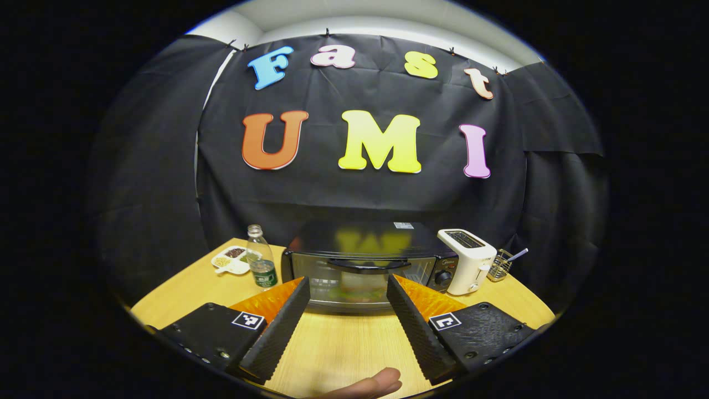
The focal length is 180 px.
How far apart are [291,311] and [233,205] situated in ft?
2.529

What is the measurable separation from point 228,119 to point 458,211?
1166 mm

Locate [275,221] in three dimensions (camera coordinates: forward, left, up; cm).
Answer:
(69.0, 32.2, -8.5)

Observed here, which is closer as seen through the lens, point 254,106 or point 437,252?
point 437,252

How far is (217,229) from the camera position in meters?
0.682

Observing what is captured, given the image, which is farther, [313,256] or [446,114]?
[446,114]

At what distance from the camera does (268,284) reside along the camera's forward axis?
321mm

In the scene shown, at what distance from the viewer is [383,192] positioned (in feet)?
2.214

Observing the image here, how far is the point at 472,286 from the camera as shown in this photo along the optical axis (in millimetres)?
314

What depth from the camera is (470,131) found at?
0.607 m

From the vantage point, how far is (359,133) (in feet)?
2.145

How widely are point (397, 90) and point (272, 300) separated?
2.919 ft

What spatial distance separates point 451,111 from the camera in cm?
62.7

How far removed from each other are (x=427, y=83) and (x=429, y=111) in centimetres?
19.3

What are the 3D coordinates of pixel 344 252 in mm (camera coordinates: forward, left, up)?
(281, 12, -91)

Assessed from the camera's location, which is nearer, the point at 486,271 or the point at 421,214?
the point at 486,271

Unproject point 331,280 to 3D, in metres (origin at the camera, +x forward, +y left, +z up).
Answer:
(0.284, 0.037, -0.153)

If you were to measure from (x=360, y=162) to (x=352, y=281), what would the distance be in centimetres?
51.0

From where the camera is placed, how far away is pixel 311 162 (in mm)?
658

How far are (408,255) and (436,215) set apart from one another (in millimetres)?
474

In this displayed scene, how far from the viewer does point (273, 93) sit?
0.616m
